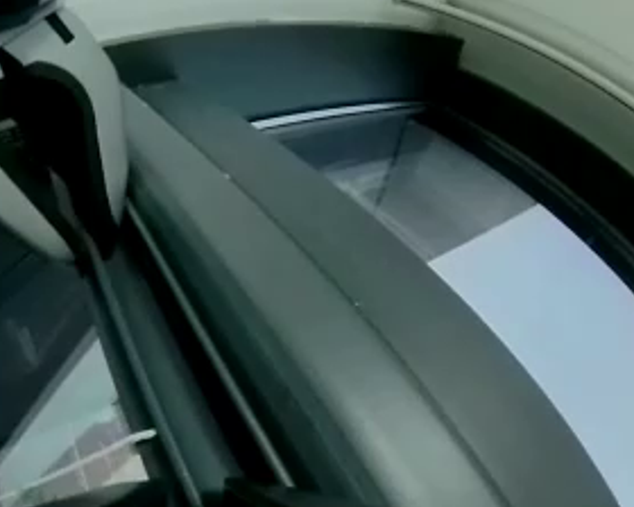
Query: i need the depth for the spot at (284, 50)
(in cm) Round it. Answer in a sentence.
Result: It's roughly 47 cm from the lens.
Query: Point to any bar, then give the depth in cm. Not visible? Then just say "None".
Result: (141, 358), 11 cm
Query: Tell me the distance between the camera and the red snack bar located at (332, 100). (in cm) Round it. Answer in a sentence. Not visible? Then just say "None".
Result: None
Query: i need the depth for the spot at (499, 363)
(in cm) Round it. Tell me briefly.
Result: 13 cm from the camera.
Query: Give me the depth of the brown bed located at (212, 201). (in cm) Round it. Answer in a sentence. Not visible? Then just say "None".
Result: None
